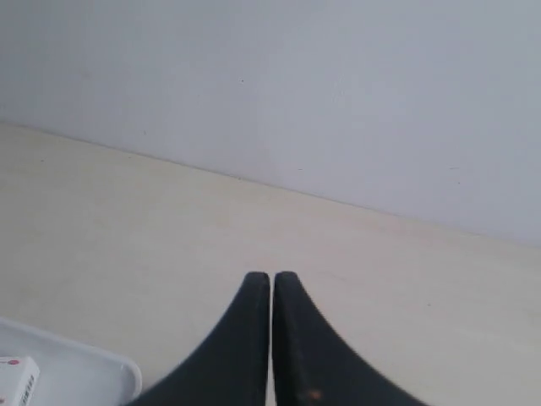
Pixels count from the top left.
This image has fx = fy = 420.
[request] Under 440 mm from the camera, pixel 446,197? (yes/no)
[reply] no
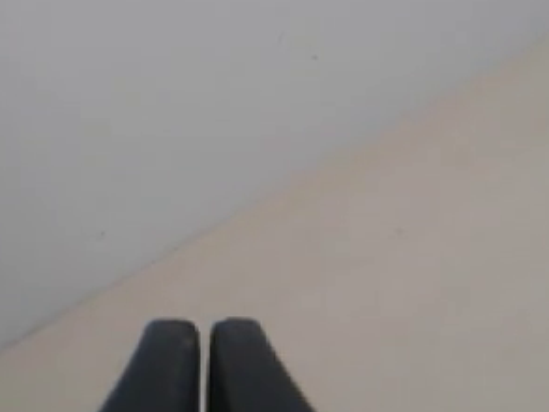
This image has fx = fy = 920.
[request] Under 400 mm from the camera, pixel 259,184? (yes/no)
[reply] no
